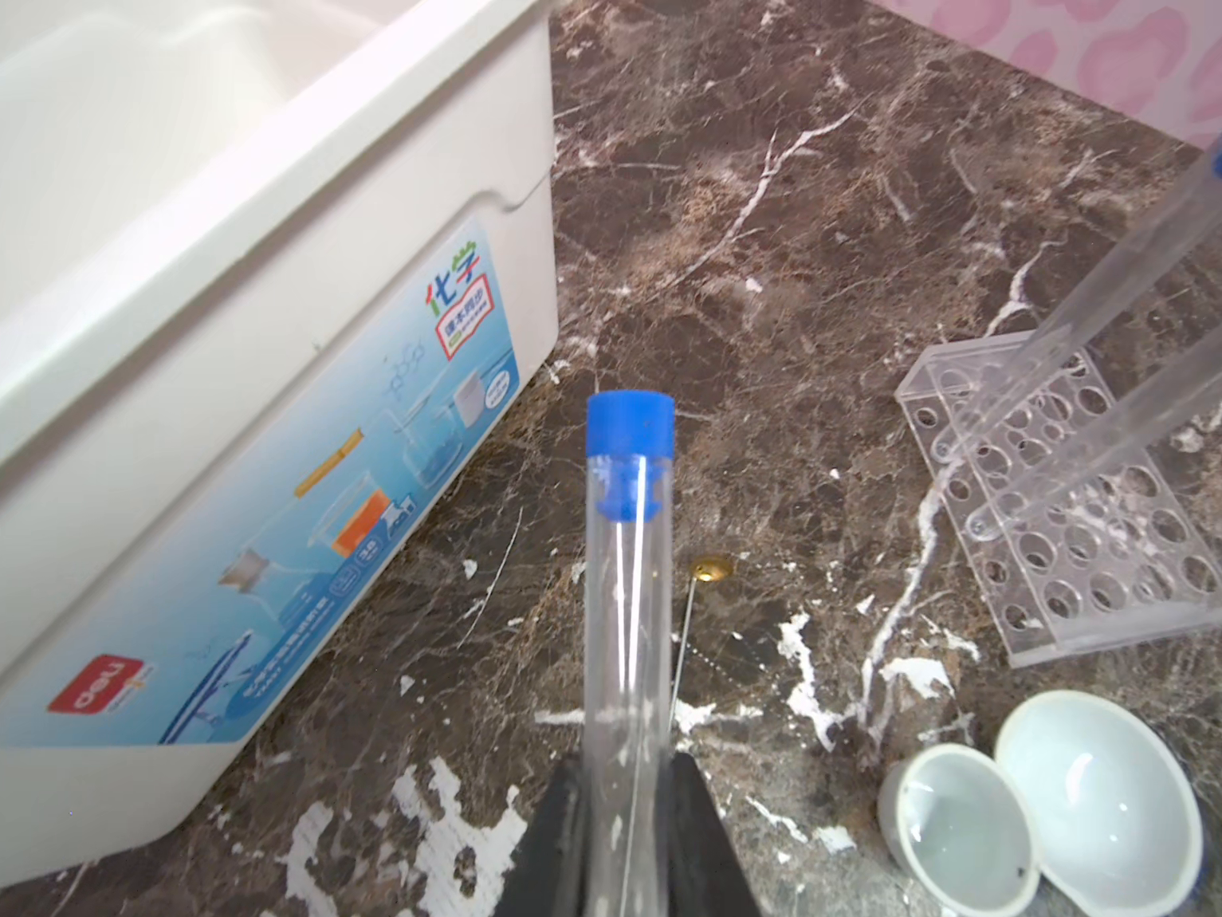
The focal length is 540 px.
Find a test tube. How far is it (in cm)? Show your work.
Position in the image: (630, 420)
Opposite edges: (585, 673), (668, 674)
Span in the image = √((668 - 585)² + (674 - 673)²) = 83 px
Physical span ≈ 1.4 cm
Depth = focal length · physical span / span in the image = 540 · 1.4 / 83 = 9.1 cm
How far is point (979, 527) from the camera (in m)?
0.244
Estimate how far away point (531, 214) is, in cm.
20.9
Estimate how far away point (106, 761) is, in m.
0.152
